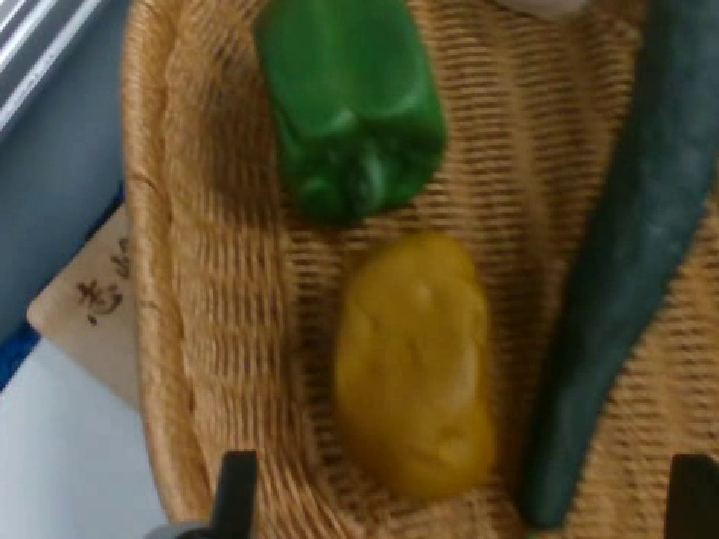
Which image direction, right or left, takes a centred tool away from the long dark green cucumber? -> Left
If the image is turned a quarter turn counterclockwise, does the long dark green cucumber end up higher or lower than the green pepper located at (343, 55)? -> Higher
